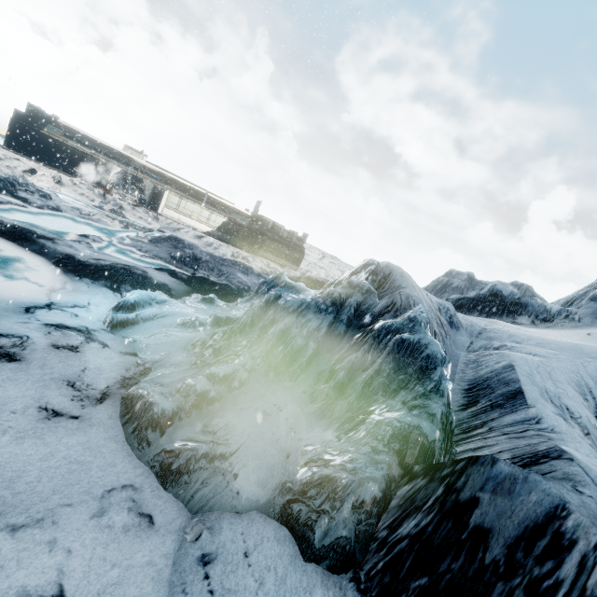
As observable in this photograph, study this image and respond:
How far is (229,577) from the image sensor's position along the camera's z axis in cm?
374

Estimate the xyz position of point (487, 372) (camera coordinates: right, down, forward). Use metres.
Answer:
(4.62, 1.81, 7.30)

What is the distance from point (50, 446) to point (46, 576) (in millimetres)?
1983

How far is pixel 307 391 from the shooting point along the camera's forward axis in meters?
6.12

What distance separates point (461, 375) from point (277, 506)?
5650 mm

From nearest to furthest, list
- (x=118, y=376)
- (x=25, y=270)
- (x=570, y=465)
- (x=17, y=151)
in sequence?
1. (x=570, y=465)
2. (x=118, y=376)
3. (x=25, y=270)
4. (x=17, y=151)

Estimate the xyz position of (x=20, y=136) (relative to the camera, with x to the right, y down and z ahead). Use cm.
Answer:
(-2629, -1533, 2828)

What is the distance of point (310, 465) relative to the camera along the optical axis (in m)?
4.72

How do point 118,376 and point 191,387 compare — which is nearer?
point 191,387

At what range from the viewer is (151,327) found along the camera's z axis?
9.15 meters

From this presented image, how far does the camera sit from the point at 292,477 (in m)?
4.70

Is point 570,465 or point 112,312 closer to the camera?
point 570,465

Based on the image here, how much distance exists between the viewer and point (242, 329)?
23.9ft

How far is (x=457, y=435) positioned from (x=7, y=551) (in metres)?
6.61

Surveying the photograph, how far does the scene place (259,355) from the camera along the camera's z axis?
658 centimetres

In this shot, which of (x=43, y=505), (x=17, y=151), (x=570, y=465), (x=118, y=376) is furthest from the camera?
(x=17, y=151)

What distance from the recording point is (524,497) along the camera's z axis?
329cm

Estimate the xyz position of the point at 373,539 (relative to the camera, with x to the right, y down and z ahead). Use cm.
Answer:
(103, 331, 410)

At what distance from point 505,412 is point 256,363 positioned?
4889 millimetres

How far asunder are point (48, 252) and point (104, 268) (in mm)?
2172

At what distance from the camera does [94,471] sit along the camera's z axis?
4.63 metres

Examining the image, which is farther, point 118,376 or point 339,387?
point 118,376

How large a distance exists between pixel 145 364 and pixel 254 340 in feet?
9.26
